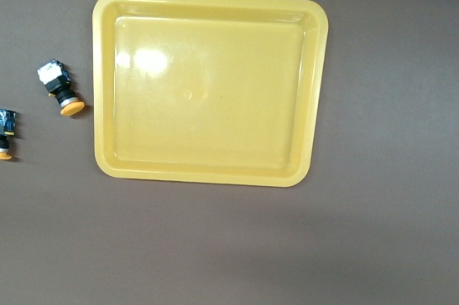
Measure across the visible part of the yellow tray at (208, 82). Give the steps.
True span ≈ 33.3 cm
Opposite edges: (94, 92), (318, 92)
Apparent span = 318 - 94 = 224 px
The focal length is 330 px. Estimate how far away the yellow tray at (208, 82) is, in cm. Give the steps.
Depth = focal length * true span / apparent span = 330 * 33.3 / 224 = 49.1 cm
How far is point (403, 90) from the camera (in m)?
0.491
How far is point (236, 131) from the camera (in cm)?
51.5
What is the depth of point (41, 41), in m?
0.494
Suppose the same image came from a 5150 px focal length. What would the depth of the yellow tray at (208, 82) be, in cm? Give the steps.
Depth = focal length * true span / apparent span = 5150 * 33.3 / 224 = 765.6 cm
